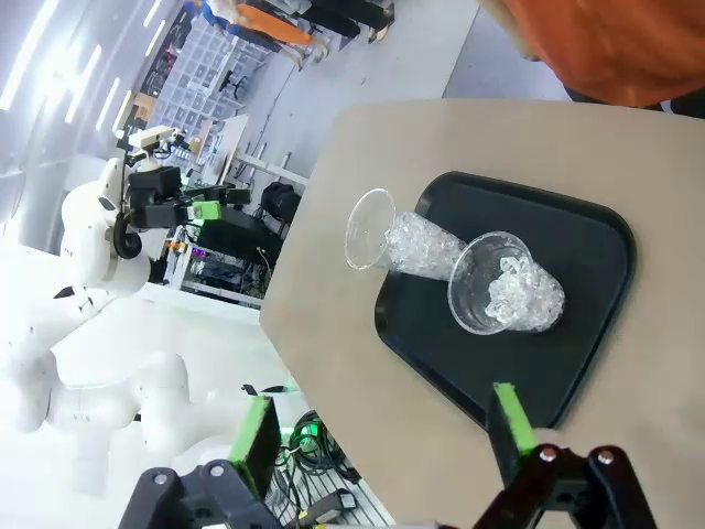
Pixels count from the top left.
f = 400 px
Any idea how far pixel column 480, row 274 is from the tray at pixel column 600, row 236? (Unit: cm) 14.0
What is the true 3D distance from pixel column 173, row 85 to pixel column 654, row 324? (Unit: cm) 534.0
the tray at pixel column 600, row 236 further from lens than pixel column 533, row 228 No.
Tell me the distance between the camera and pixel column 554, row 407. (Unit: cm) 35.8
